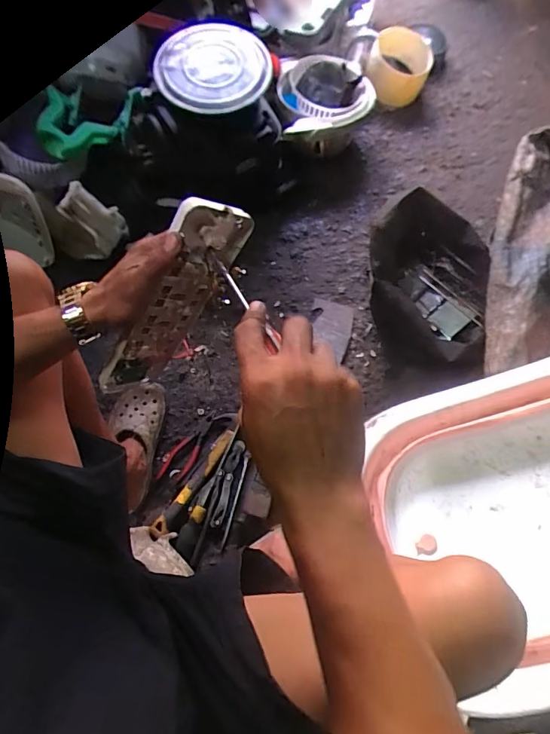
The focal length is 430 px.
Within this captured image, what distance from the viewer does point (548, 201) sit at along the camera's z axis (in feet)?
2.929

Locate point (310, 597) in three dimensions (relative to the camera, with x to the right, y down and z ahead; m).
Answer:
(0.021, 0.136, 0.255)

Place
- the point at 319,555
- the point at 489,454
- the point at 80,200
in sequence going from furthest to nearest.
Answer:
the point at 80,200
the point at 489,454
the point at 319,555

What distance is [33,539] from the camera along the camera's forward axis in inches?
16.47

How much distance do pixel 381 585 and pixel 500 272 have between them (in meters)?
0.769

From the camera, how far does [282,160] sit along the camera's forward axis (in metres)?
1.089

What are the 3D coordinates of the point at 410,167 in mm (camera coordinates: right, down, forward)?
(355, -523, 1141)

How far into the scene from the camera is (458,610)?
0.375 m

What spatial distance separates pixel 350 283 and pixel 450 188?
378 mm

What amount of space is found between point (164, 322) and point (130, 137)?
2.328 feet

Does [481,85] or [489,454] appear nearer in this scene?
[489,454]

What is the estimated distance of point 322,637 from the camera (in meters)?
0.242

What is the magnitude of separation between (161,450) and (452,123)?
1105mm

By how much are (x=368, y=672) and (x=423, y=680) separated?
27mm

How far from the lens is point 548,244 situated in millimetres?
837

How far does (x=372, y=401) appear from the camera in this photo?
0.949m

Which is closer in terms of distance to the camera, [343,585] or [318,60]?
[343,585]

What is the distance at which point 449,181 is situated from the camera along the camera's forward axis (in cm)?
112.1

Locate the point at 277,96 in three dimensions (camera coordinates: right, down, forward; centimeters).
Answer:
(0.7, -68.0, 109.4)

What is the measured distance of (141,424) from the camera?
82.8 cm

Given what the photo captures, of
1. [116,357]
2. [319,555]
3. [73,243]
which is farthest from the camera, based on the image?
[73,243]

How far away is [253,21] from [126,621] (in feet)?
4.497

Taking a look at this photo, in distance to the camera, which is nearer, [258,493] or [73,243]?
[258,493]
